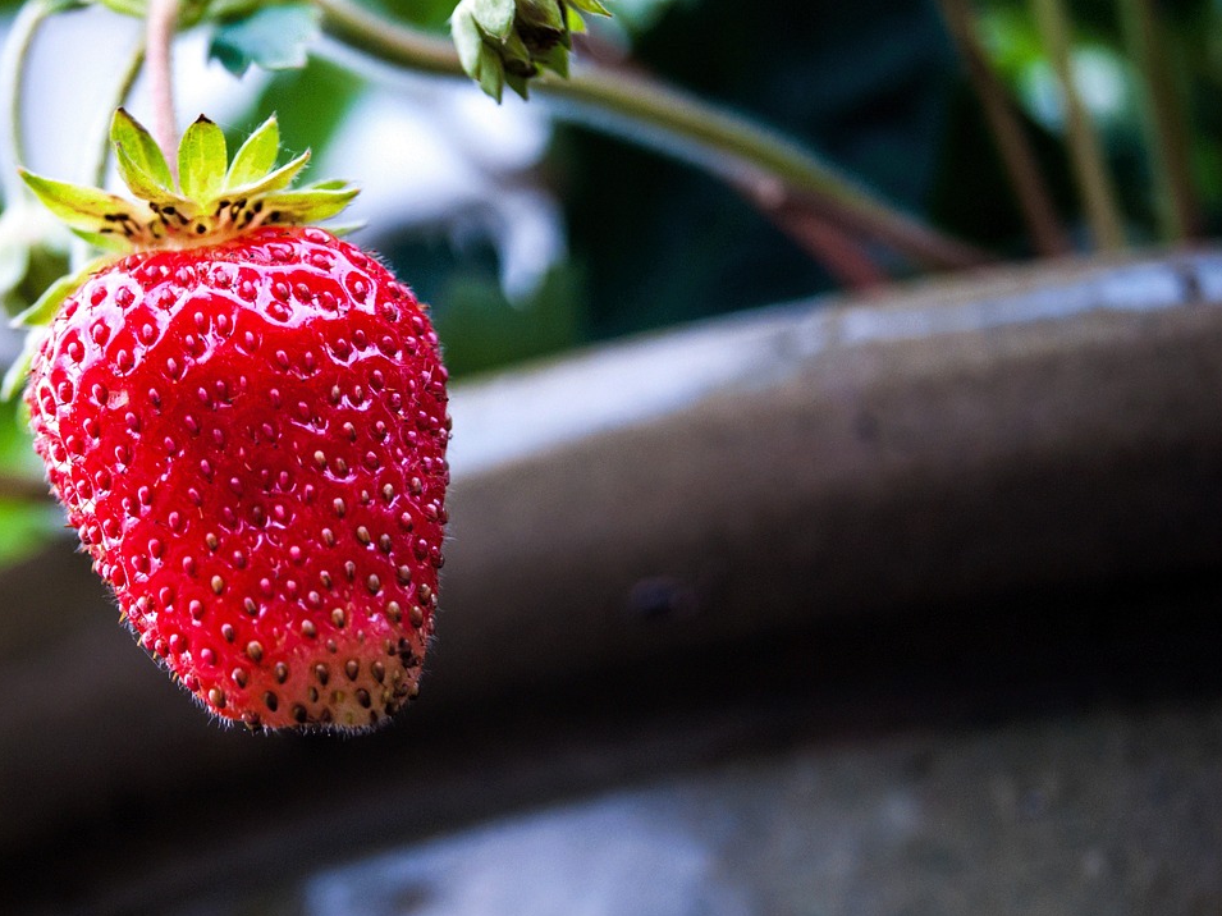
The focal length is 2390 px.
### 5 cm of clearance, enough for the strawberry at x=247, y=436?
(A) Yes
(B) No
A

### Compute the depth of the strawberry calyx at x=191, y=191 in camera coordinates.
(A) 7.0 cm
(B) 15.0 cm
B

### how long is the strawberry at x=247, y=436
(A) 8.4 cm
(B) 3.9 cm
B

